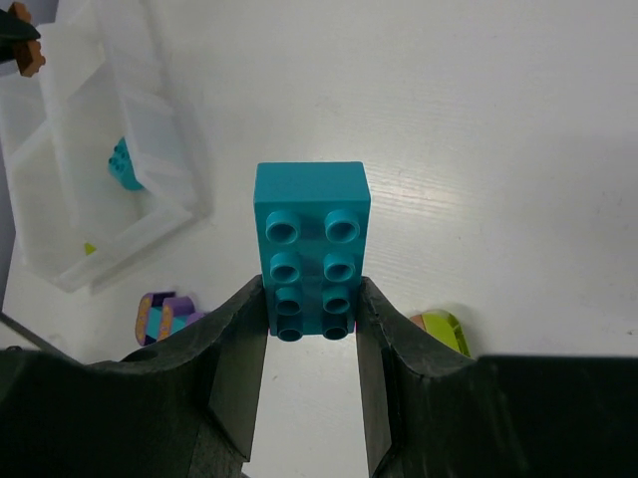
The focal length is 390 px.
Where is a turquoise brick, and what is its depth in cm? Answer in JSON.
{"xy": [311, 204], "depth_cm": 10.8}
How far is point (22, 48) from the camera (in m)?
0.385
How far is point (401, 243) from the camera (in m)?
0.338
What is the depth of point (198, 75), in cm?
46.3
